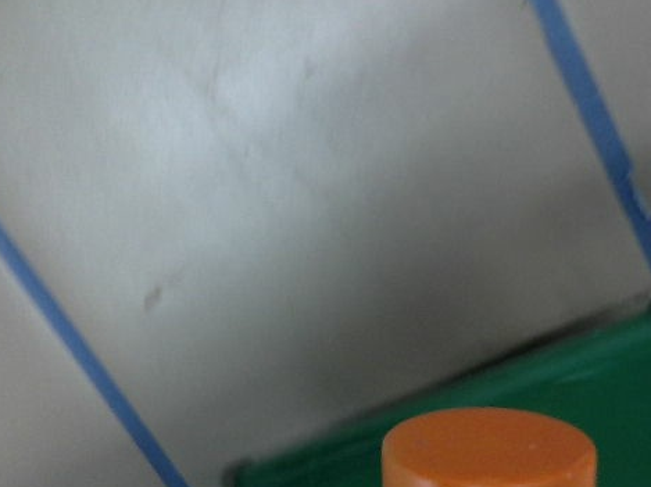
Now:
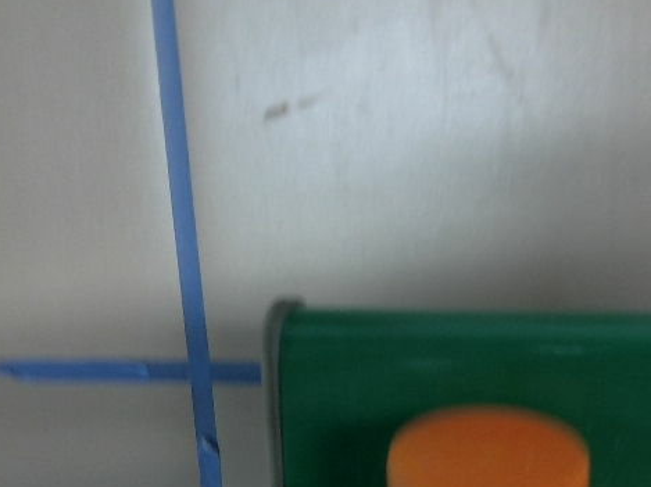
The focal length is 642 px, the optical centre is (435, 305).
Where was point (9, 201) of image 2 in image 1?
out of view
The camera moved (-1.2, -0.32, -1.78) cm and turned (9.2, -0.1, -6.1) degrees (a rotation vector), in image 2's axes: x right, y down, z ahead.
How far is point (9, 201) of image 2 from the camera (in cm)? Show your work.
Same point in image 1: out of view, so can't triangulate
Estimated depth: about 29.9 cm
